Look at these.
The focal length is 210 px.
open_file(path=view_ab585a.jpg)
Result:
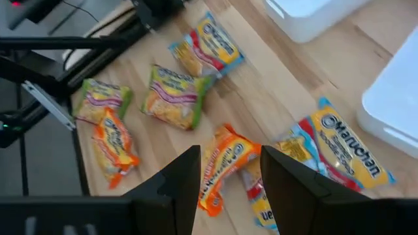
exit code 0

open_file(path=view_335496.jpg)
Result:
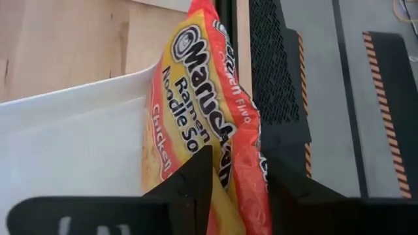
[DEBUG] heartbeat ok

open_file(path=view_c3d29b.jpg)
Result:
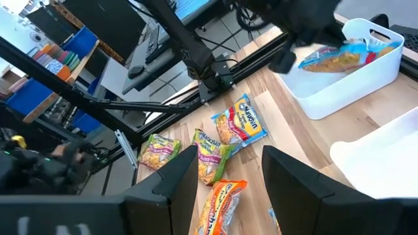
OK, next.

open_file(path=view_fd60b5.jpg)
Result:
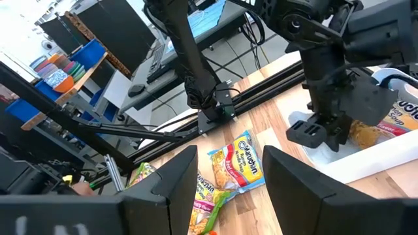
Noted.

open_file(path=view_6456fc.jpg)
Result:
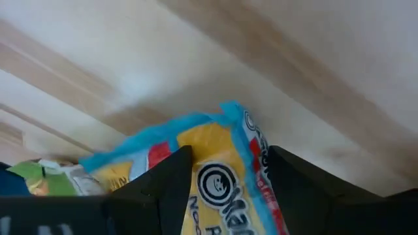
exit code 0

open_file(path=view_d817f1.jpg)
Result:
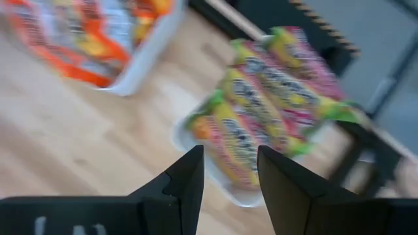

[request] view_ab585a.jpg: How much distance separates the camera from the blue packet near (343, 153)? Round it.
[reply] 0.28 metres
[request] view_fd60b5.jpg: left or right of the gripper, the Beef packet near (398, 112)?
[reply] right
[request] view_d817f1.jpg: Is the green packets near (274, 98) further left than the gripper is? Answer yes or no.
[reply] no
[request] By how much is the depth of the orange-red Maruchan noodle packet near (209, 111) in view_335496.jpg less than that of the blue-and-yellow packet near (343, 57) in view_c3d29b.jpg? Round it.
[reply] 0.30 metres
